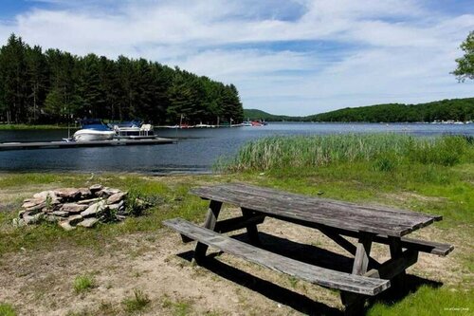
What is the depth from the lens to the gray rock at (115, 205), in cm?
757.0
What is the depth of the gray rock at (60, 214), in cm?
710.9
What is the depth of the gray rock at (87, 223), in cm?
699.6
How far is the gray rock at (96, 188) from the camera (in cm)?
767.2
